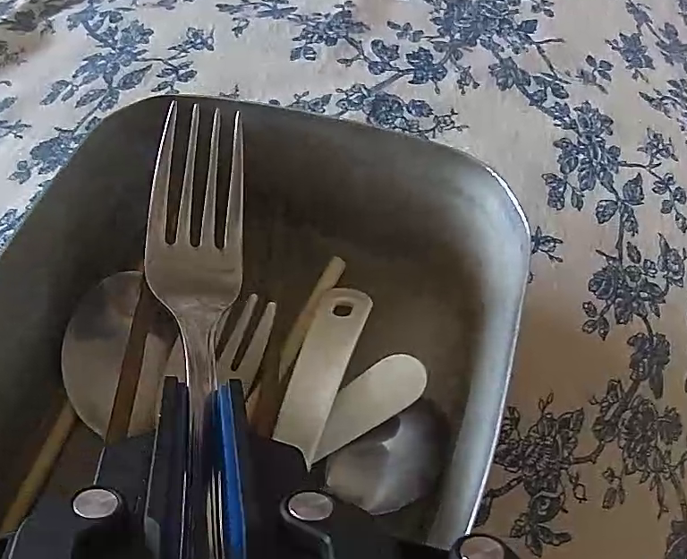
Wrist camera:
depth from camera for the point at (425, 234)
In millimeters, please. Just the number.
164

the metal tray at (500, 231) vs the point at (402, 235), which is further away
point at (402, 235)

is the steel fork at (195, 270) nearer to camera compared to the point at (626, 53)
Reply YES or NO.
YES.

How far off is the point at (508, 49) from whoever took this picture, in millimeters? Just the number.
257

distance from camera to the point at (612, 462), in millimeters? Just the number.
153

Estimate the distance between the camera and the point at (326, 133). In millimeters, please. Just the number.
150

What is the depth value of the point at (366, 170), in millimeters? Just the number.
154

